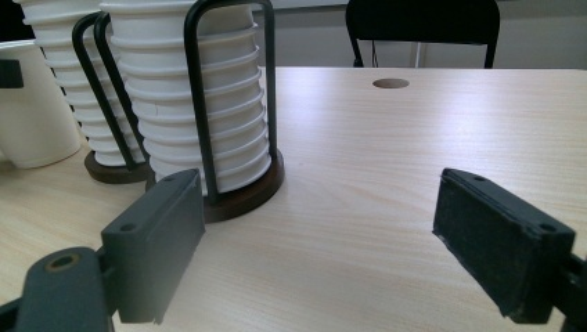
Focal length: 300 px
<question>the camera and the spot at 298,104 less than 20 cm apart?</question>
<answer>nope</answer>
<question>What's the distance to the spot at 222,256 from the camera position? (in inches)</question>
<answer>approximately 7.0 in</answer>
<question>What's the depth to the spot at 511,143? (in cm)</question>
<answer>approximately 25.6 cm</answer>
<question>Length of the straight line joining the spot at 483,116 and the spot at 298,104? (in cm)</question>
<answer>approximately 20.6 cm</answer>
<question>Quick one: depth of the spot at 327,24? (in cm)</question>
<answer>approximately 149.1 cm</answer>
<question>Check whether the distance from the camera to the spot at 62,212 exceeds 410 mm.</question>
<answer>nope</answer>
